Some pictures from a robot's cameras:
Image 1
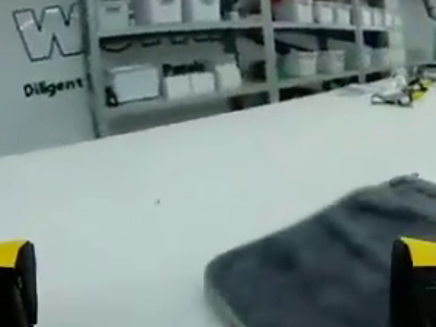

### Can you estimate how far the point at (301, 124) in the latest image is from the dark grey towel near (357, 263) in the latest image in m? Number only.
0.723

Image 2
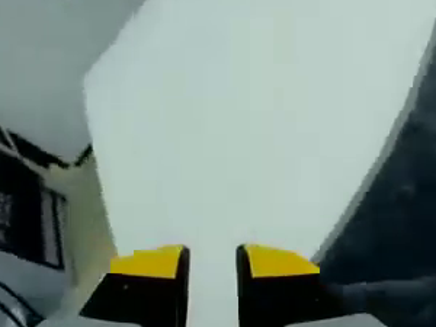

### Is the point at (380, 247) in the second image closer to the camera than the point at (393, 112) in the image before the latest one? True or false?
true

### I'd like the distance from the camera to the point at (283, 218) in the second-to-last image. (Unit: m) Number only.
0.419

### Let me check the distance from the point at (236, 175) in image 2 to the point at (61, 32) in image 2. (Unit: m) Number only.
2.291

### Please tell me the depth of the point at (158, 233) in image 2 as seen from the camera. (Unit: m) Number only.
0.323

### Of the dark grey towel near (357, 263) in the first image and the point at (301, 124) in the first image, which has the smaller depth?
dark grey towel near (357, 263) in the first image

